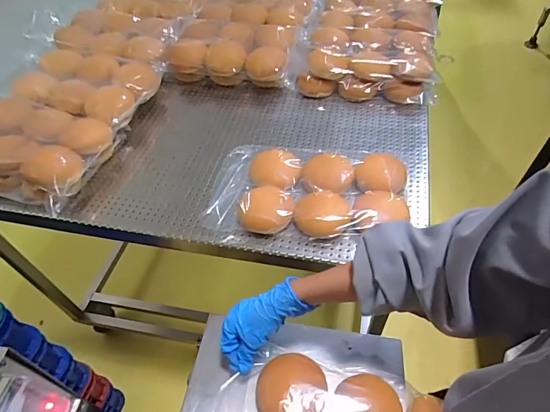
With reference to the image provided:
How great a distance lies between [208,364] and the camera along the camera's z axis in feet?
1.835

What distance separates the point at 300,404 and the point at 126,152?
620mm

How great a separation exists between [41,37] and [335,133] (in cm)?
76.5

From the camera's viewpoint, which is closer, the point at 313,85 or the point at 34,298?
the point at 313,85

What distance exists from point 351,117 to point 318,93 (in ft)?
0.345

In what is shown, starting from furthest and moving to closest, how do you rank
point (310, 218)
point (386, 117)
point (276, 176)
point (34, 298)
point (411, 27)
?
point (34, 298) → point (411, 27) → point (386, 117) → point (276, 176) → point (310, 218)

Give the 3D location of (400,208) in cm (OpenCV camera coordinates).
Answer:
(21.3, 0.4, 63.1)

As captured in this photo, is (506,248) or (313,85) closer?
(506,248)

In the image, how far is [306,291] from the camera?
1.546ft

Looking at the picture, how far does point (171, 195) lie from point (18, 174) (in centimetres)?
26.0

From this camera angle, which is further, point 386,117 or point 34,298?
point 34,298

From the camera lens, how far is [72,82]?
86.6 centimetres

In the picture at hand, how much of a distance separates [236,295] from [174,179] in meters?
0.650

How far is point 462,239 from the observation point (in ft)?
1.151

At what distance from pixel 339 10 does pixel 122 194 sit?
2.406 feet

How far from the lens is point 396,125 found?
82.1 cm

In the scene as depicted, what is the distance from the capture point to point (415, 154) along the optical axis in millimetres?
751

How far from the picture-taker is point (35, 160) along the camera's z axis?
70.2 cm

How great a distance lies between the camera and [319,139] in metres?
0.818

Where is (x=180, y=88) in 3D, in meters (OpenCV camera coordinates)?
(-0.228, -0.287, 0.961)

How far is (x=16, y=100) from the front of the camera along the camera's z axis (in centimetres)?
80.2

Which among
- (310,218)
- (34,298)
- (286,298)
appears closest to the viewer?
(286,298)

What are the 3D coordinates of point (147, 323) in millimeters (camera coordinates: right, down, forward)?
(-431, 402, 1303)
